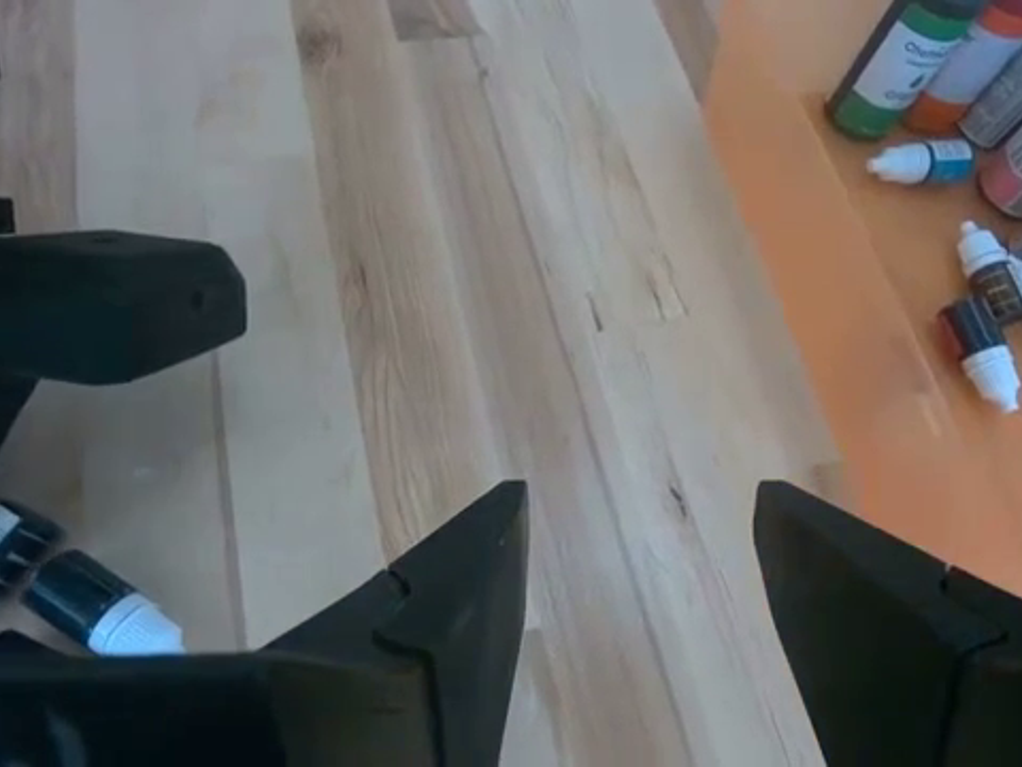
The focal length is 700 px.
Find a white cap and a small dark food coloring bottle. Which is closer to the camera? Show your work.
White cap: at (993, 373), depth ~ 27.1 cm
Small dark food coloring bottle: at (86, 599), depth ~ 19.1 cm
Depths: 19.1 < 27.1
Closer: small dark food coloring bottle
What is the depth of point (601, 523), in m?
0.239
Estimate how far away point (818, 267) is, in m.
0.250
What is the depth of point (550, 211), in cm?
28.8
